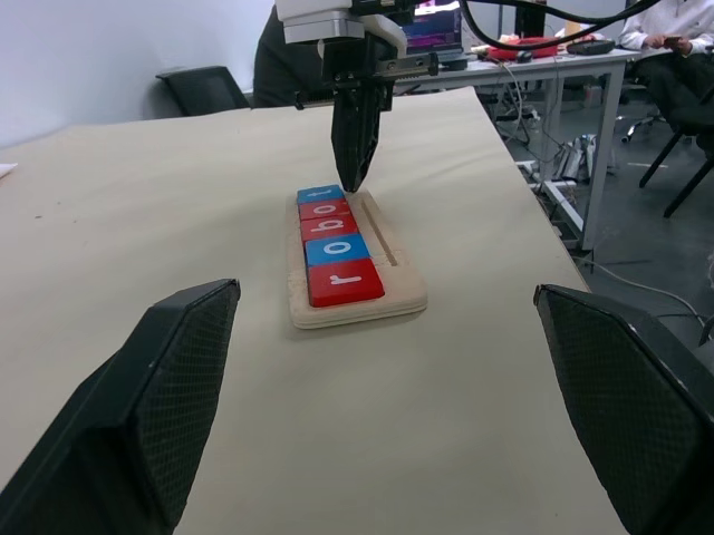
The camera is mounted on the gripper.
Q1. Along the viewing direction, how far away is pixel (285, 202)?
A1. Roughly 31.2 cm

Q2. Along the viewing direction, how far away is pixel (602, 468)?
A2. Roughly 7.5 cm

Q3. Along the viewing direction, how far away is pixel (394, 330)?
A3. Roughly 18.0 cm

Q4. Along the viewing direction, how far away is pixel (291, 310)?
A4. Roughly 18.5 cm

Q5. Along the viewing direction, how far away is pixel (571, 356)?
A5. Roughly 8.6 cm

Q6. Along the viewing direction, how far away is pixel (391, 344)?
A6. Roughly 17.2 cm

